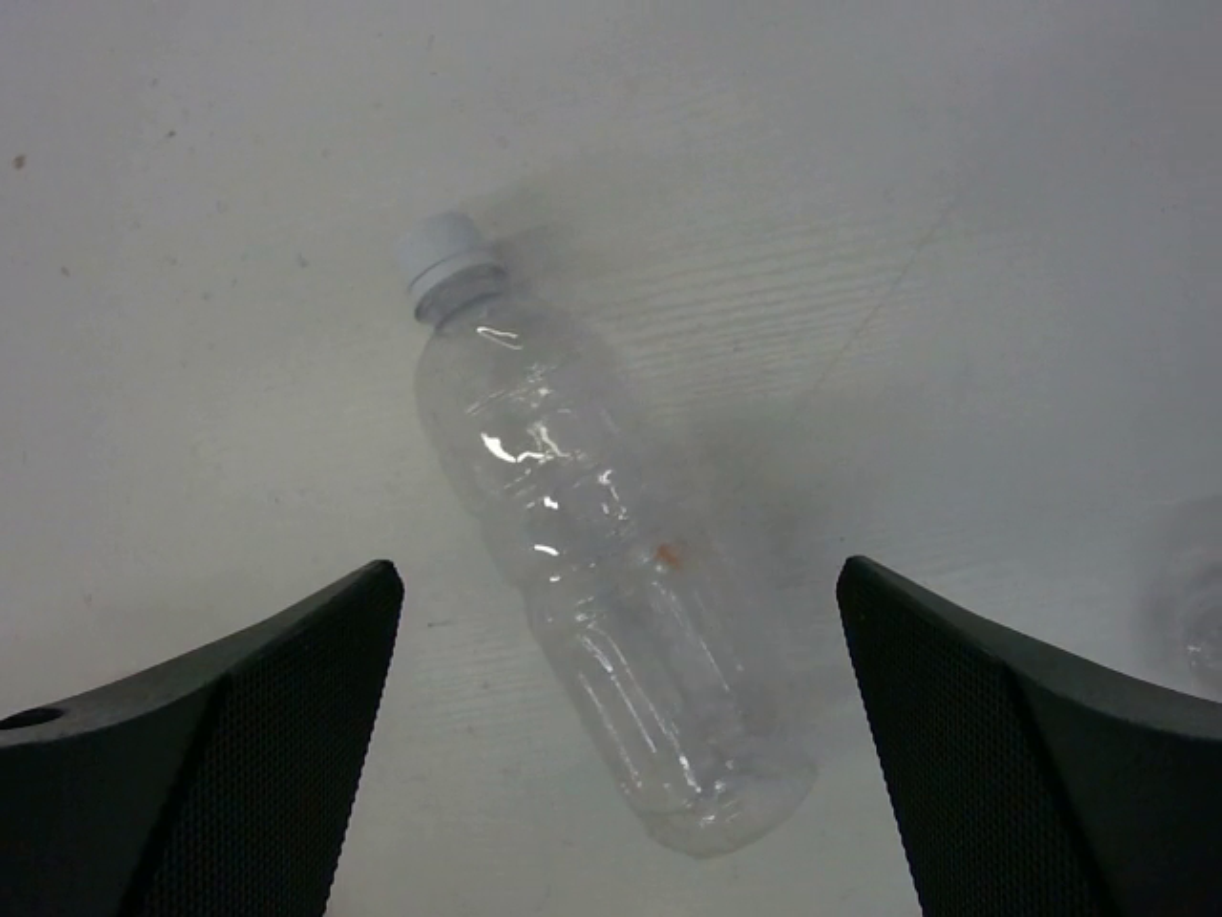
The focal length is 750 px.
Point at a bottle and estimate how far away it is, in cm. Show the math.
Position in the image: (638, 606)
Edge pixels: (424, 221), (765, 832)
Span in the image = √((765 - 424)² + (832 - 221)²) = 700 px
Real span ≈ 25.4 cm
Distance from the camera = focal length × real span / span in the image = 750 × 25.4 / 700 = 27.2 cm
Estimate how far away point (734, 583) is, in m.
0.267
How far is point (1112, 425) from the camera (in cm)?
24.0
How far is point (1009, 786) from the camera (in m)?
0.083
